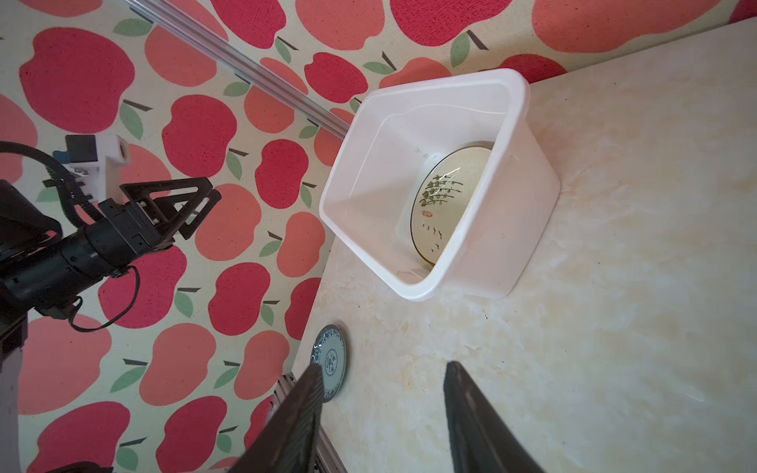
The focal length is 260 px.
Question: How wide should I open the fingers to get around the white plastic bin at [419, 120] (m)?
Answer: My estimate is 0.252 metres.

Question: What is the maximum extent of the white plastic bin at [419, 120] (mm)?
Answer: Roughly 361 millimetres at its longest.

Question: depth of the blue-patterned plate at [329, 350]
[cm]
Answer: It's about 63.4 centimetres away.

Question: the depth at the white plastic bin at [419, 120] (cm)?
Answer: It's 44.5 centimetres away.

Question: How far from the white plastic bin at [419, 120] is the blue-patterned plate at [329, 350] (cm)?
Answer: It's about 51.9 centimetres.

